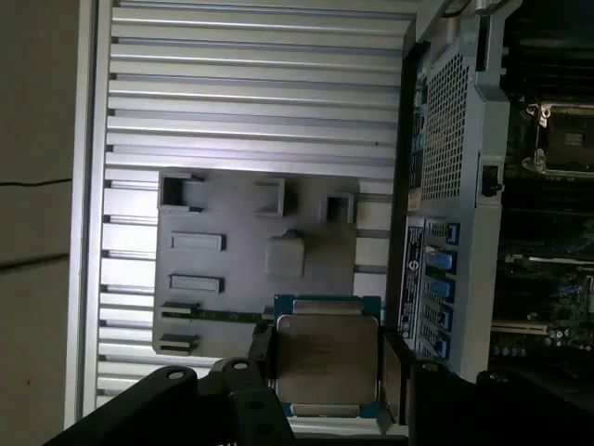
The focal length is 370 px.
[request] Which sits in front relative to the camera, the cpu at pixel (325, 357) or the spot at (162, 214)?
[reply] the cpu at pixel (325, 357)
[request] quick q: the spot at (568, 57) under 200 millimetres from the cam?
[reply] no
[request] How much distance separates the camera from the spot at (385, 96) (millimeters)? No need to be exact.
[reply] ~401 millimetres
[request] In the actual world, the cpu at pixel (325, 357) is how far from the spot at (30, 363) (millimeters)? No need to be exact.
[reply] ~1537 millimetres
[request] Determine the distance from the spot at (261, 234) to the spot at (568, 57). (in millimeters) No need to be exact.
[reply] ~368 millimetres
[request] Given 1900 millimetres, is the spot at (30, 363) nearer the camera than that?
[reply] yes
